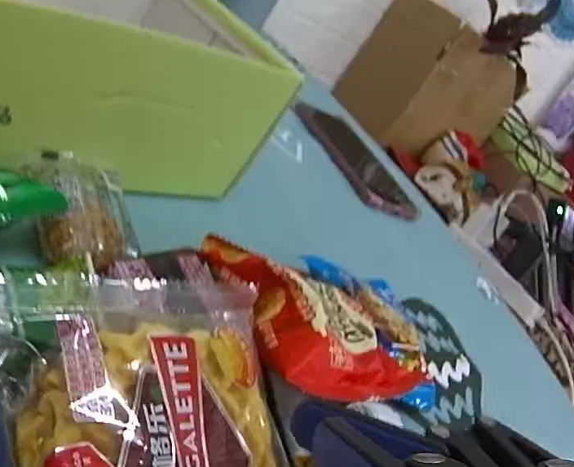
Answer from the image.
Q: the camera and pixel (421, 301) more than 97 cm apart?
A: no
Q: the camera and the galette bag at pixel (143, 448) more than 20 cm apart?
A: no
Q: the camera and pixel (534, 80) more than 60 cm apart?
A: yes
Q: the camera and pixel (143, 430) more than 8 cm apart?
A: yes
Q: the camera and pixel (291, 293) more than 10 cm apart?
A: yes
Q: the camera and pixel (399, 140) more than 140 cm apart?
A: no
